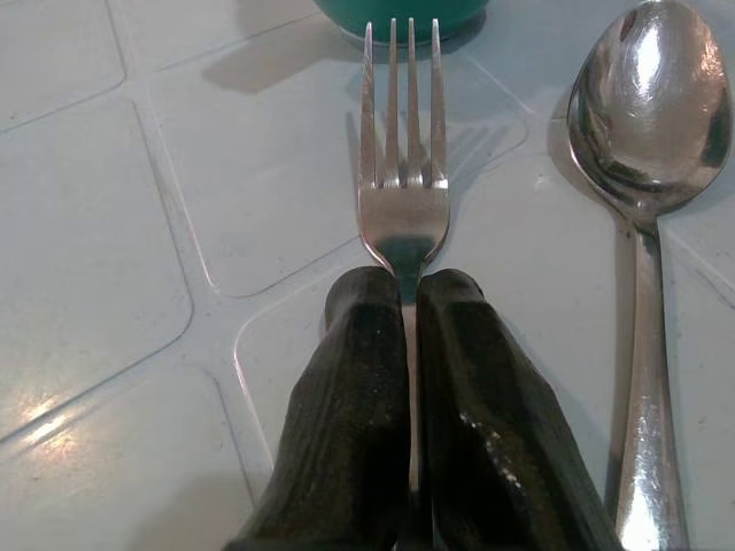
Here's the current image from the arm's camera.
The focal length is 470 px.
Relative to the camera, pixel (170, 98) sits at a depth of 15.5 cm.
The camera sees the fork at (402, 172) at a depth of 13.3 cm.
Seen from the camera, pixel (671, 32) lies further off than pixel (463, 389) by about 5.3 cm.
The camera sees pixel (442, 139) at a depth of 13.7 cm.
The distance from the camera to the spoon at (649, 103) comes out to 11.7 cm.
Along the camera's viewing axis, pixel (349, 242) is 11.6 cm out.
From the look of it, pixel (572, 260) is 10.9 cm from the camera.
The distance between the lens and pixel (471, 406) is 6.1 cm.
